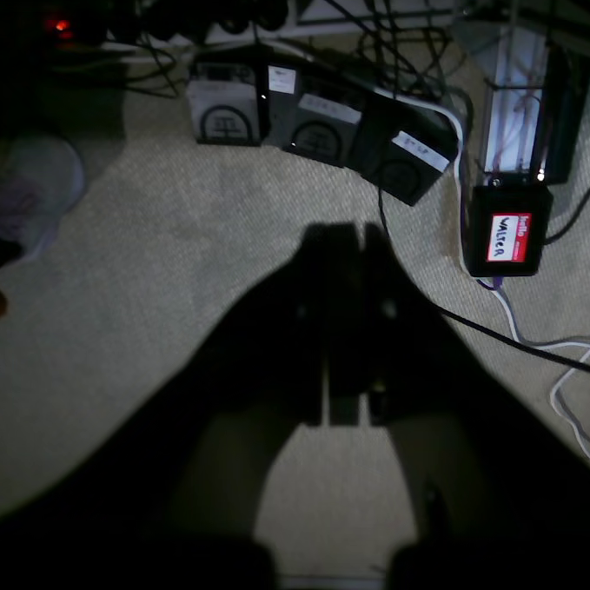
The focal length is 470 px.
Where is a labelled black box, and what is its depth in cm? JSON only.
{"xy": [507, 233], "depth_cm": 67.9}
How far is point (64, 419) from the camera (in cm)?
106.4
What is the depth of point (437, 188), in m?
0.738
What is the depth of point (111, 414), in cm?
105.0
